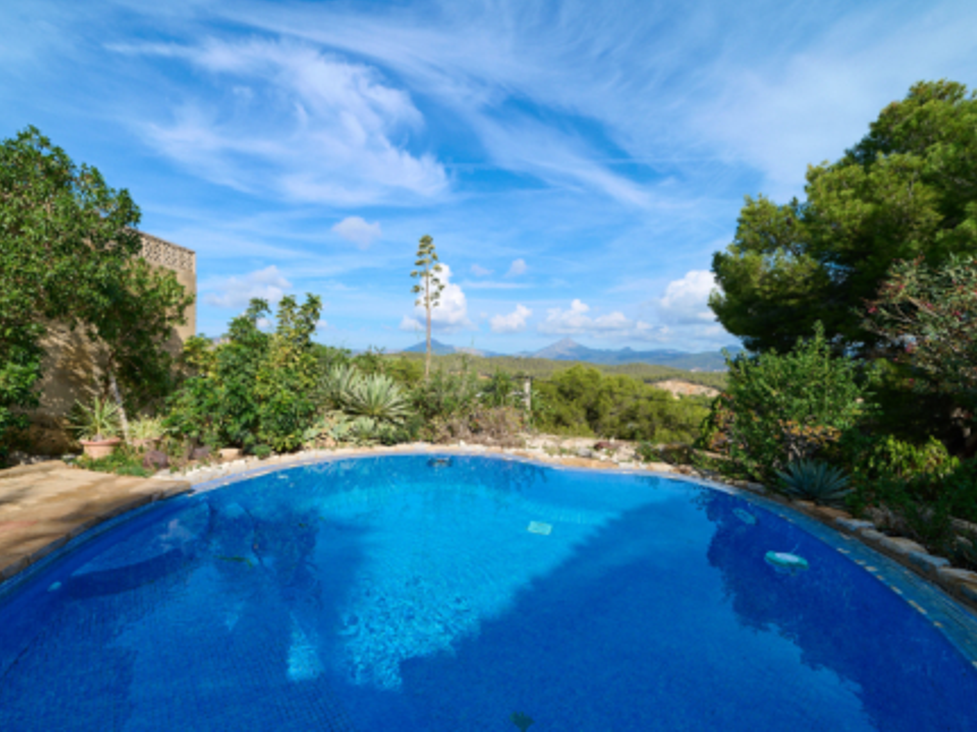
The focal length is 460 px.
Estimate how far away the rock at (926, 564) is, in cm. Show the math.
Opposite edges: (908, 553), (949, 565)
Real size: about 34.6 cm
Size in the image = sqrt((949 - 908)^2 + (565 - 553)^2) = 43 px
Depth = focal length * real size / size in the image = 460 * 34.6 / 43 = 370.1 cm
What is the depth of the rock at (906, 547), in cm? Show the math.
Opposite edges: (880, 544), (925, 548)
Real size: about 39.5 cm
Size in the image = sqrt((925 - 880)^2 + (548 - 544)^2) = 45 px
Depth = focal length * real size / size in the image = 460 * 39.5 / 45 = 403.8 cm
